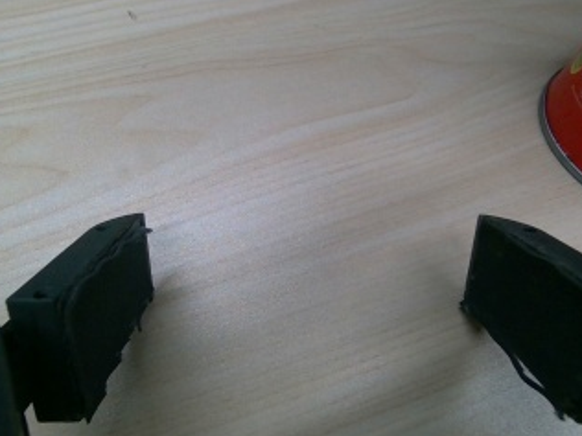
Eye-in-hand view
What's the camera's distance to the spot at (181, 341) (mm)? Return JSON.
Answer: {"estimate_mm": 97}
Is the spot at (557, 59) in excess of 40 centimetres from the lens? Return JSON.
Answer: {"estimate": false}
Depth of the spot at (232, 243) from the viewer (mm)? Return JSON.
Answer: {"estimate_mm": 109}
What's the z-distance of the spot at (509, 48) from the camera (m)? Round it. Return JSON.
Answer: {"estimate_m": 0.15}
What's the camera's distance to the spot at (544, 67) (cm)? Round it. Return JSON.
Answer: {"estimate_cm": 15}
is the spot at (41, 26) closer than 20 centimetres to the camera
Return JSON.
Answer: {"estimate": true}
